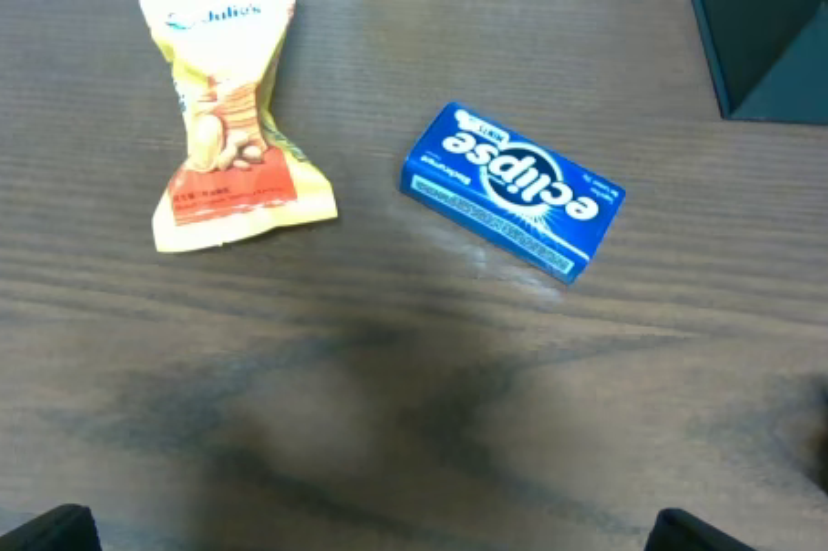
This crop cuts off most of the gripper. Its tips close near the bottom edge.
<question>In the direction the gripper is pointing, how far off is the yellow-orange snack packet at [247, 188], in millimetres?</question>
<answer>140 mm.</answer>
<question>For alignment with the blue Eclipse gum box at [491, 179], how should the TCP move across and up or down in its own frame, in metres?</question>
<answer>Right: 0.045 m and up: 0.026 m.</answer>
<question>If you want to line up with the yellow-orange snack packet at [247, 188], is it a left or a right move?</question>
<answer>Left.</answer>
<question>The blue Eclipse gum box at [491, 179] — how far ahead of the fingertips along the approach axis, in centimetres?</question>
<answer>14.7 cm.</answer>
